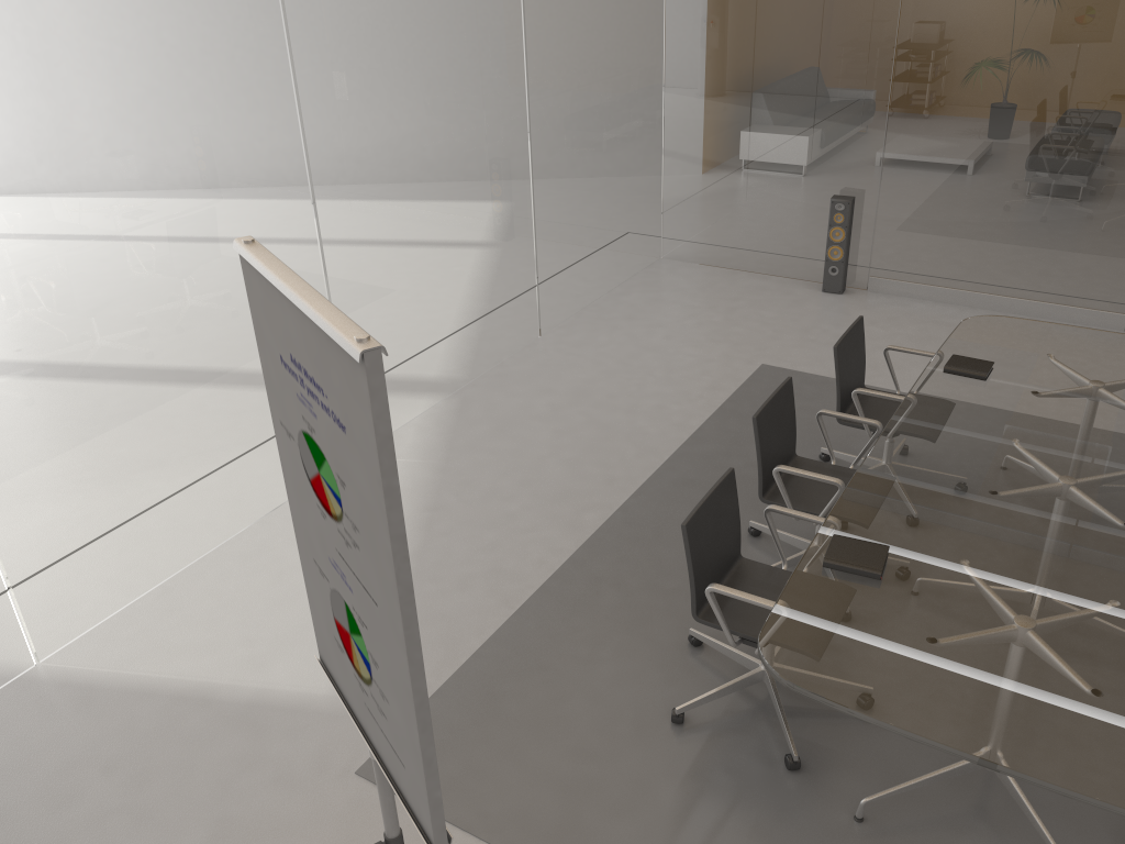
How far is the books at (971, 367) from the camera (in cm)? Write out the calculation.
Edges: (945, 362), (991, 372)
Physical size ~ 21.1 cm
Size in pixels = sqrt((991 - 945)**2 + (372 - 362)**2) = 47 px
Focal length ~ 970 px
Depth = focal length * physical size / size in pixels = 970 * 21.1 / 47 = 435.5 cm
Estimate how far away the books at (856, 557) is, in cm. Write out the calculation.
Edges: (826, 551), (886, 563)
Physical size ~ 19.8 cm
Size in pixels = sqrt((886 - 826)**2 + (563 - 551)**2) = 61 px
Depth = focal length * physical size / size in pixels = 970 * 19.8 / 61 = 314.9 cm
